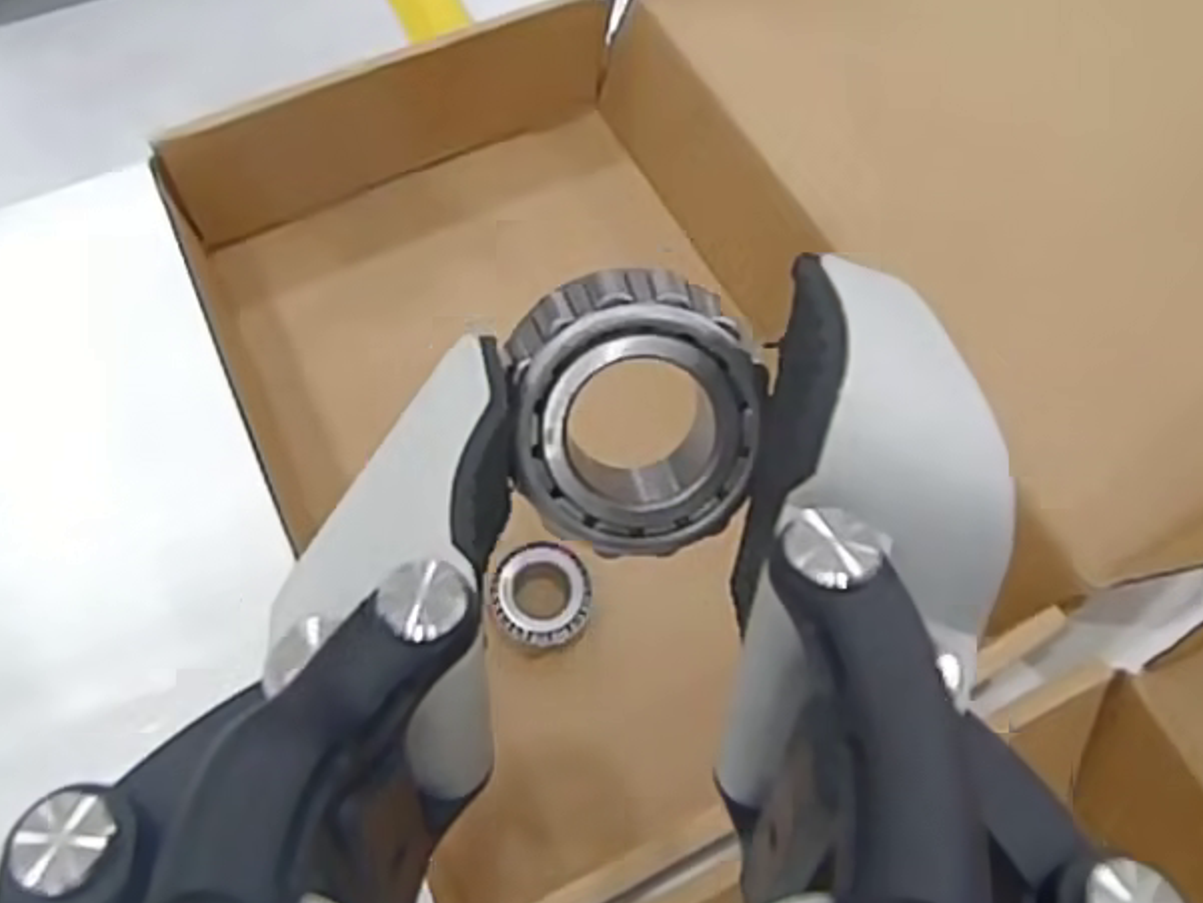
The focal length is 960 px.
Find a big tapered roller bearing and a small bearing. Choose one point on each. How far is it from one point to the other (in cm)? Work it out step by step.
Big tapered roller bearing: at (633, 315), depth ≈ 12.1 cm
Small bearing: at (539, 595), depth ≈ 34.8 cm
Difference across the image ≈ 9.9 cm
Depth difference = 34.8 - 12.1 = 22.7 cm
Distance = sqrt(difference across the image^2 + depth difference^2) = sqrt(9.9^2 + 22.7^2) = 24.8 cm
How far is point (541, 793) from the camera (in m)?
0.316
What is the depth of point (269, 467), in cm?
32.2
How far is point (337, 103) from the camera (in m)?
0.400
